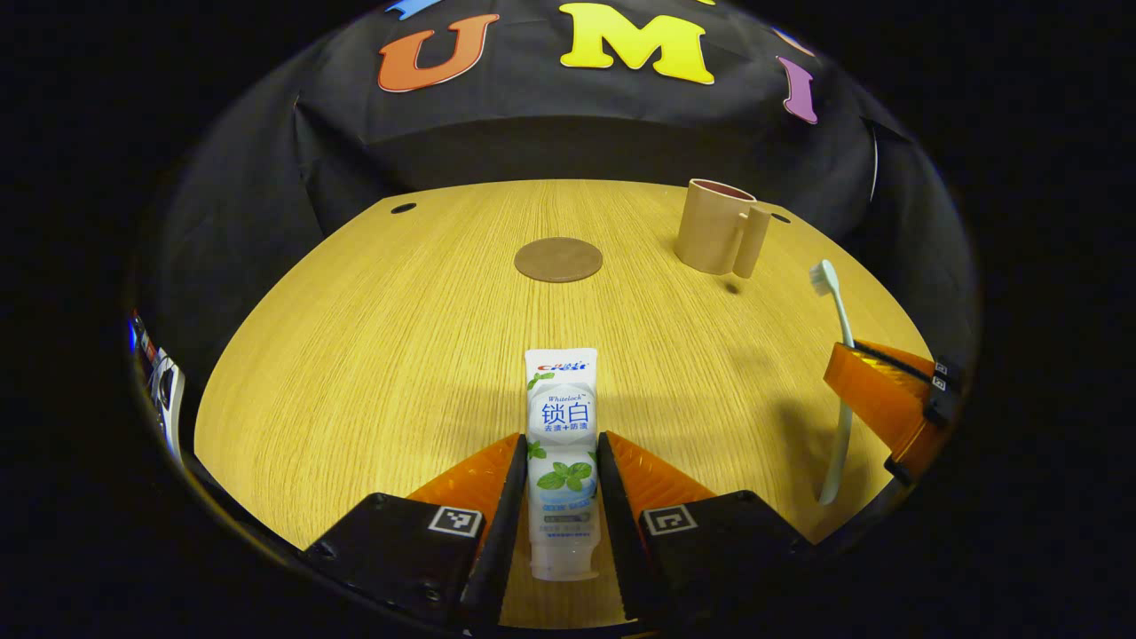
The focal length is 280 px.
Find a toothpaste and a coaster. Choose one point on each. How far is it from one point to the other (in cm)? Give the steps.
Toothpaste: at (563, 439), depth ≈ 12.8 cm
Coaster: at (558, 259), depth ≈ 27.8 cm
Offset across the image ≈ 13.8 cm
Depth offset = 27.8 - 12.8 = 15.0 cm
Distance = √(offset across the image² + depth offset²) = √(13.8² + 15.0²) = 20.4 cm
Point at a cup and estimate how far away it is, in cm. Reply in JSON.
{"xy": [714, 237], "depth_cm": 23.2}
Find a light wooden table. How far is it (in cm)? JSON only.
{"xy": [372, 338], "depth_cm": 19.2}
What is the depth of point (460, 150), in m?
0.459
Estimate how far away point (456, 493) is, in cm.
8.2
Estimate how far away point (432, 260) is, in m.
0.281
